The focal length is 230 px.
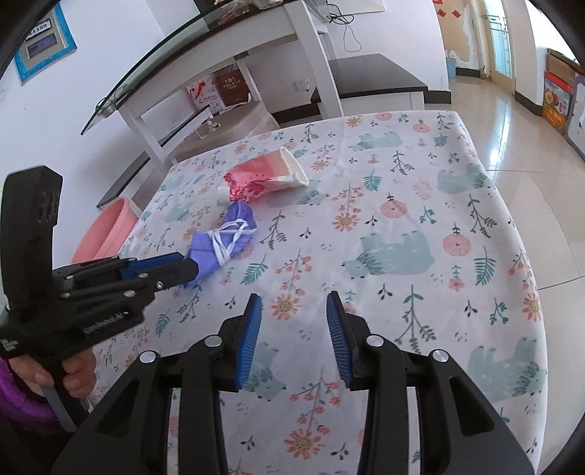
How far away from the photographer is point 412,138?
22.1 cm

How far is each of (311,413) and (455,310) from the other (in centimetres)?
10.6

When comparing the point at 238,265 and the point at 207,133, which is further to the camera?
the point at 207,133

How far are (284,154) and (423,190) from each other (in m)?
0.133

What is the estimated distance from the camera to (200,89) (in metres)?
1.308

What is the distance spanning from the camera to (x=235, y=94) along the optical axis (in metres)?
1.333

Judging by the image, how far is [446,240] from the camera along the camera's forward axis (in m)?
0.139

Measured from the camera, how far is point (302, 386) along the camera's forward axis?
0.376 feet

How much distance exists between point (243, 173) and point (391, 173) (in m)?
0.144

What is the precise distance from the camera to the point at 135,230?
1.016 feet

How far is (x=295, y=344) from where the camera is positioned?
13.4cm

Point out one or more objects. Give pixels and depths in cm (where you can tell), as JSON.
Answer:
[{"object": "bench", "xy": [376, 78], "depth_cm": 50.7}, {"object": "crushed red paper cup", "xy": [266, 177], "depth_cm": 20.4}, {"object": "pink bin", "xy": [106, 234]}]

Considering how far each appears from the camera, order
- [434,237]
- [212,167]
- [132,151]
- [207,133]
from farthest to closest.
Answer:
[132,151], [207,133], [212,167], [434,237]

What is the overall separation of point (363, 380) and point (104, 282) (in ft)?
0.645

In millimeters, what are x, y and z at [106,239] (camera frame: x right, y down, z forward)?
(-293, -3, 269)

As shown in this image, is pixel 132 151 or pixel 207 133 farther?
pixel 132 151

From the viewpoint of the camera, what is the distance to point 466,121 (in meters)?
0.998

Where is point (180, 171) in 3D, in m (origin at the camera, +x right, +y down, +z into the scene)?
(-0.215, -0.135, 0.383)
